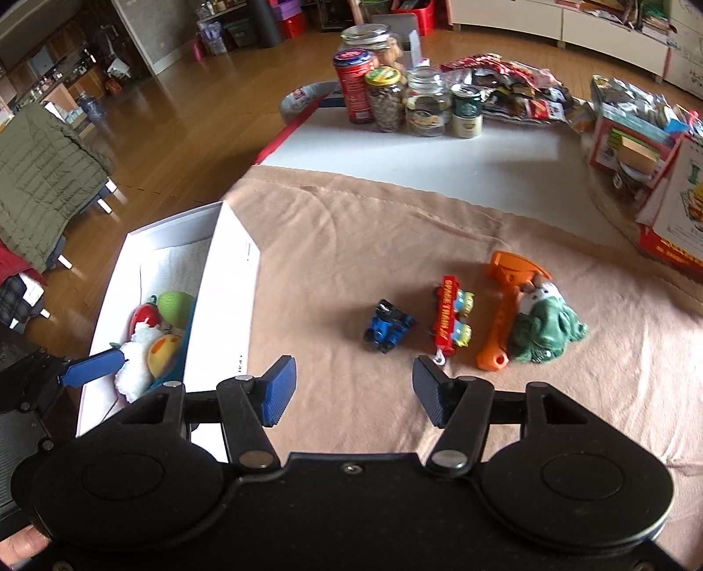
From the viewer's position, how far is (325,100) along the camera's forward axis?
71.5 cm

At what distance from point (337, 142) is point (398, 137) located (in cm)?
12.5

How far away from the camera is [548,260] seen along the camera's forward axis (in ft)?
1.27

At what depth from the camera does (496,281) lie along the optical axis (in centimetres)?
38.4

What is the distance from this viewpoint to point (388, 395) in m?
0.35

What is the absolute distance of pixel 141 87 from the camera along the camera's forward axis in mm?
2989

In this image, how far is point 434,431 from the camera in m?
0.32

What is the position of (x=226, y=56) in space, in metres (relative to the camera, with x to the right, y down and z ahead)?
(-1.221, -2.218, 2.392)

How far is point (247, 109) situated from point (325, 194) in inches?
52.98

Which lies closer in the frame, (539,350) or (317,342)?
(539,350)

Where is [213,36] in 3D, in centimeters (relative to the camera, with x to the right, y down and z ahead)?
(-142.7, -255.0, 236.9)

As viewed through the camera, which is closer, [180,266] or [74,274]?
[180,266]

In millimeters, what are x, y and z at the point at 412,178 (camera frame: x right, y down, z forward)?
(97, -183, 520)

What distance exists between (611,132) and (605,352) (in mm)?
315

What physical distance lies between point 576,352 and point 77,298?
5.495 feet

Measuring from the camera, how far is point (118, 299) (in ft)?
1.32

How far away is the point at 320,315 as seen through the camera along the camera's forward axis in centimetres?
42.2

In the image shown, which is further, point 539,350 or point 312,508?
point 539,350

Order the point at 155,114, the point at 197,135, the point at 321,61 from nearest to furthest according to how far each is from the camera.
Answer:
1. the point at 197,135
2. the point at 321,61
3. the point at 155,114

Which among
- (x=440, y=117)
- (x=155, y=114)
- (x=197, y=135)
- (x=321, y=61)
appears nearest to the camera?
(x=440, y=117)

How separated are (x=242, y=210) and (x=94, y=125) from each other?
430.3 centimetres

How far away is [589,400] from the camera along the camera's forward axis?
0.941ft

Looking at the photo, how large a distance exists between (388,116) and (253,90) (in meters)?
1.51
